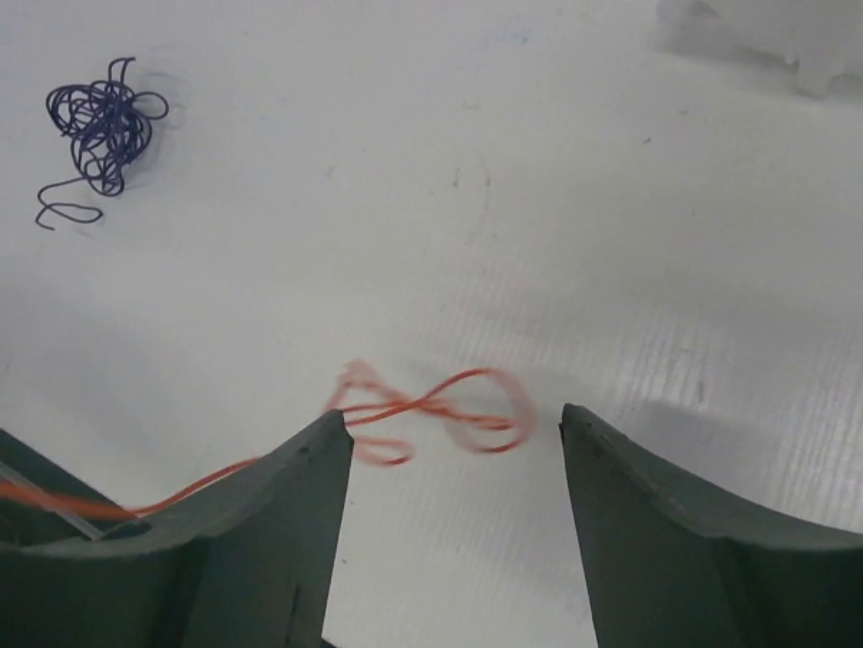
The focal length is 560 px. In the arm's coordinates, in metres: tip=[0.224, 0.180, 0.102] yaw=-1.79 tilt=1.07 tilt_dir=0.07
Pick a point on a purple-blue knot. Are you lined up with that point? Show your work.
Purple-blue knot: pixel (101, 121)
Where the gripper would land if lowered straight down: (558, 417)
Gap right in the image ≈ -0.296 m
Gap up in the image ≈ 0.191 m
Image right, in the arm's axes = (cos(yaw), sin(yaw)) = (cos(-1.79), sin(-1.79)) = (-0.217, -0.976)
Image up, in the arm's axes = (-sin(yaw), cos(yaw)) = (0.976, -0.217)
Move = gap right × image right + gap up × image up = -0.296 × (-0.217, -0.976) + 0.191 × (0.976, -0.217) = (0.251, 0.247) m
Goal = tip + move = (0.224, 0.180) + (0.251, 0.247) = (0.475, 0.427) m
Distance to move = √(0.251² + 0.247²) = 0.352 m
Lined up (within 0.02 m)? 0.352 ≥ 0.02, so no
